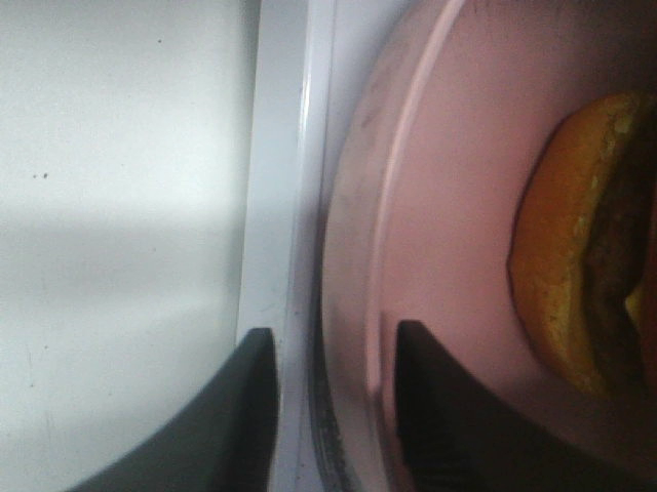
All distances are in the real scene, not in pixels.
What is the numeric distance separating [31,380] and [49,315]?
0.060 feet

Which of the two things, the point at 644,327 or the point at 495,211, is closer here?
the point at 644,327

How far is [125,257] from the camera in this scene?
0.15 metres

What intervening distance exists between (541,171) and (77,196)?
13.9 cm

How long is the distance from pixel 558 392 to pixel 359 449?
0.366ft

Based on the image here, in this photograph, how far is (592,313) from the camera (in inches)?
5.83

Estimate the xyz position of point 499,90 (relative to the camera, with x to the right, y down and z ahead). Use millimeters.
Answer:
(52, -42, 159)

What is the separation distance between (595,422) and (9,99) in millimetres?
215

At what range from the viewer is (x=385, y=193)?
0.09 m

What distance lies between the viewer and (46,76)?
0.13 m

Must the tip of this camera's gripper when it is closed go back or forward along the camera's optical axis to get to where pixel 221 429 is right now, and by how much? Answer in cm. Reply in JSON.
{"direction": "back", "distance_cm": 4.8}

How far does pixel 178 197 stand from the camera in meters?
0.16

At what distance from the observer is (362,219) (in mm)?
97

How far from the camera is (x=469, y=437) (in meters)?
0.08

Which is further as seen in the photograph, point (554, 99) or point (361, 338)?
point (554, 99)

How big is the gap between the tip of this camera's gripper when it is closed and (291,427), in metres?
0.03

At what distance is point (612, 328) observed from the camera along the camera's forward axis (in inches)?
5.76

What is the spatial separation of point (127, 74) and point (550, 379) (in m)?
0.17

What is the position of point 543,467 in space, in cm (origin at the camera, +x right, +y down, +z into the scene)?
(2.8, 3.1, 6.7)

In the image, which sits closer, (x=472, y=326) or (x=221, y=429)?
(x=221, y=429)

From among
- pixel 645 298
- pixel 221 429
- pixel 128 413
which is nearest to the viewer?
pixel 221 429

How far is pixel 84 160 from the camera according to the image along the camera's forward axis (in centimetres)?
14.1

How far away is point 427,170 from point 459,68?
1.20 inches

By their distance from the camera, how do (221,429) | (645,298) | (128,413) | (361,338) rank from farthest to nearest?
(128,413) > (645,298) > (361,338) > (221,429)

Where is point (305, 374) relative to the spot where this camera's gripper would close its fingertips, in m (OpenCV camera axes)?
(-0.006, 0.008, 0.014)

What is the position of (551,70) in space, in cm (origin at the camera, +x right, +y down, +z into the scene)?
(7.3, -5.1, 16.9)

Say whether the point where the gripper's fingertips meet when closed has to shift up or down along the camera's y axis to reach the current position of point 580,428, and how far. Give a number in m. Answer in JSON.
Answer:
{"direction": "down", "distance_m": 0.043}
